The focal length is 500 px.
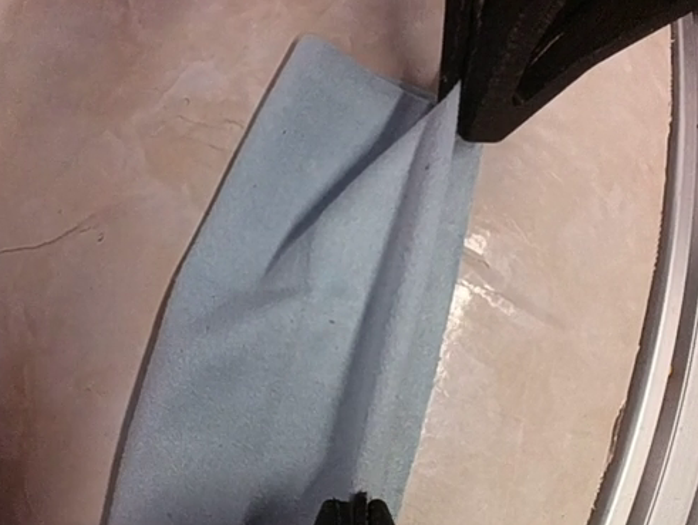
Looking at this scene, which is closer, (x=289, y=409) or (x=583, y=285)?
(x=289, y=409)

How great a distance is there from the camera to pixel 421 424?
117mm

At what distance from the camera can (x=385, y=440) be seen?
0.364 feet

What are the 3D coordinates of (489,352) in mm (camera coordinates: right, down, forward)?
(36, 23, 125)

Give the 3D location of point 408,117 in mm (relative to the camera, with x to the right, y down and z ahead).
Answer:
(16, -40, 133)

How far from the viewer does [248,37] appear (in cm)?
13.0

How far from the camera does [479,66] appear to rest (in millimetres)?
103

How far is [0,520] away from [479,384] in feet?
0.41

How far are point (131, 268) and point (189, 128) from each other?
38 millimetres

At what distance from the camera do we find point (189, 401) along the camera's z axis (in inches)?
4.10

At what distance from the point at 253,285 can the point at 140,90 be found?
0.06 metres

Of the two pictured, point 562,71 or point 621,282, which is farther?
point 621,282

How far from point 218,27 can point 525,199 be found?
100 mm

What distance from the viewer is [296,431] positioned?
10.9cm

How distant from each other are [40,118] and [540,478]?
16.6 cm

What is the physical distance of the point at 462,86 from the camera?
11.2 centimetres

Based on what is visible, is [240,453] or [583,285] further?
[583,285]

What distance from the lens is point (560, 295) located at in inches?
5.23

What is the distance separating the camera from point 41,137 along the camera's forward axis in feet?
0.37

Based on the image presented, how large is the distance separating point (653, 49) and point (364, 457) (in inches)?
7.51

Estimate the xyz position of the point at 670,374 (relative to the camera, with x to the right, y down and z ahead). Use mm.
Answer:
(103, 36, 136)
